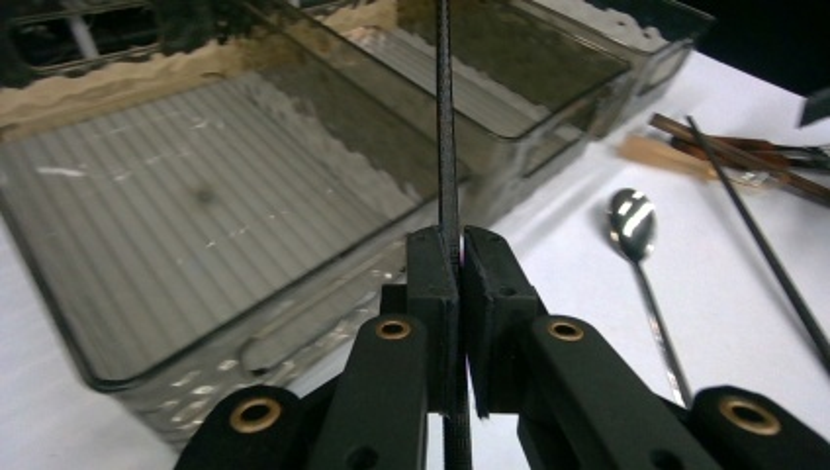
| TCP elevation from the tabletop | 0.110 metres |
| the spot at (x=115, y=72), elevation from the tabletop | 0.020 metres |
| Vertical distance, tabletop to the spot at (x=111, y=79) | 0.016 metres |
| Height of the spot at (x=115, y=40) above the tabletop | 0.040 metres |
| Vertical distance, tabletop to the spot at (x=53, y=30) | 0.051 metres |
